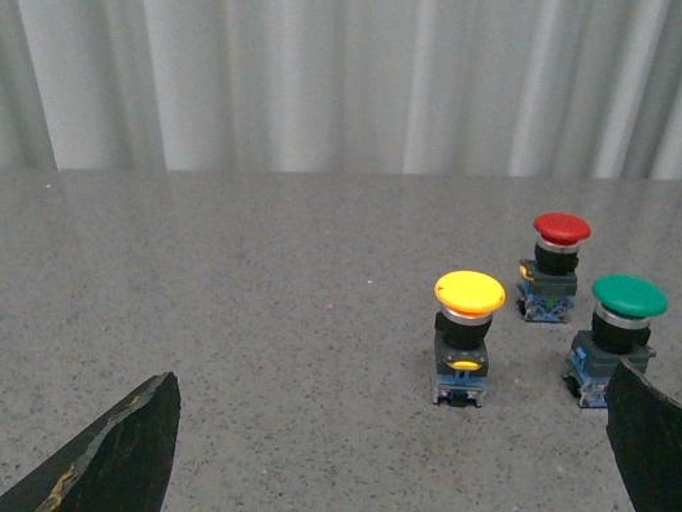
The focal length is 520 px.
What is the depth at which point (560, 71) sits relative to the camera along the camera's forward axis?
0.641 m

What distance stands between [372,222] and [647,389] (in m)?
0.463

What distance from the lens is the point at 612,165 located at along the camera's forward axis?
685mm

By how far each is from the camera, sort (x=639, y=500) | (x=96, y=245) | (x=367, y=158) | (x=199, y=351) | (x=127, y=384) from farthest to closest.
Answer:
(x=367, y=158) > (x=96, y=245) > (x=199, y=351) > (x=127, y=384) > (x=639, y=500)

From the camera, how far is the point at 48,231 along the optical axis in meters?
0.523

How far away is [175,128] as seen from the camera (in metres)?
0.665

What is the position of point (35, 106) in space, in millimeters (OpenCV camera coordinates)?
(-403, -197, 682)

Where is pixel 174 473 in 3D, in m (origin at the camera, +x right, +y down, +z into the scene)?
(-0.086, 0.113, 0.262)

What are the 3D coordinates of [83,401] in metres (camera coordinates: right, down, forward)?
(-0.156, 0.088, 0.307)

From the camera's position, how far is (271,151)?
692 millimetres

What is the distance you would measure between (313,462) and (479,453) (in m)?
0.090

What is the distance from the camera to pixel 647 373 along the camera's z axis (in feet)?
1.109

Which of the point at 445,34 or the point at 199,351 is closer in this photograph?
the point at 199,351

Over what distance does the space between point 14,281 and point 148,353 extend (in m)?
0.173

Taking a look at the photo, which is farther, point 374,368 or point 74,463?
point 374,368

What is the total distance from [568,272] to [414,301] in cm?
11.6

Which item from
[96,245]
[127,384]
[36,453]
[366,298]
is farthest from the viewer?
[96,245]

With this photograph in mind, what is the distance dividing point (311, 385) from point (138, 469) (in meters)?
0.248

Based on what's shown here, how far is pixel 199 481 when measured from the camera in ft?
0.846

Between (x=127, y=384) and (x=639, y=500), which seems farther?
(x=127, y=384)

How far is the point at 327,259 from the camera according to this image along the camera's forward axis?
0.472 meters

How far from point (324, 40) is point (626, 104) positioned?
383 millimetres

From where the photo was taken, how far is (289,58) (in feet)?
2.054
